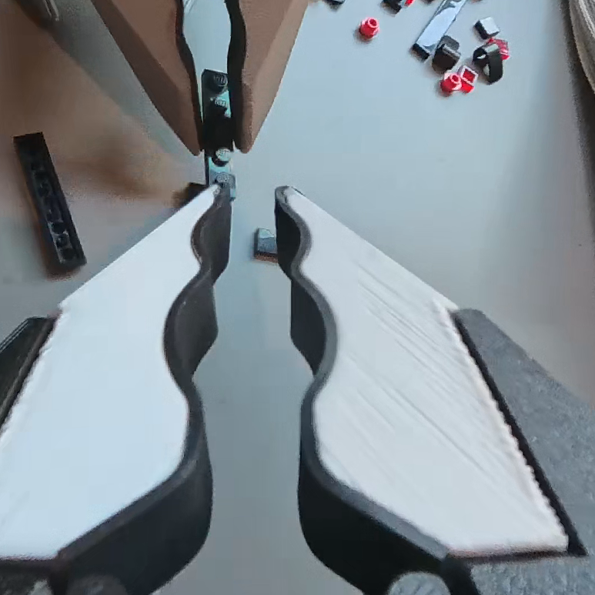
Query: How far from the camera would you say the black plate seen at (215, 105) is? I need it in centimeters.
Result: Somewhere near 17.1 cm.
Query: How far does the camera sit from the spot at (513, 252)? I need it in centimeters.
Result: Roughly 23.3 cm from the viewpoint.
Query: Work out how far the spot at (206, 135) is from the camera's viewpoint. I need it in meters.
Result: Its depth is about 0.171 m.
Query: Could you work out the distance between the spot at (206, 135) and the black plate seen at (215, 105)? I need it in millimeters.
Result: My estimate is 9 mm.
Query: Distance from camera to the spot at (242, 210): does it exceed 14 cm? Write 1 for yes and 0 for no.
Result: 1
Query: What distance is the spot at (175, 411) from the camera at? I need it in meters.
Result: About 0.079 m from the camera.
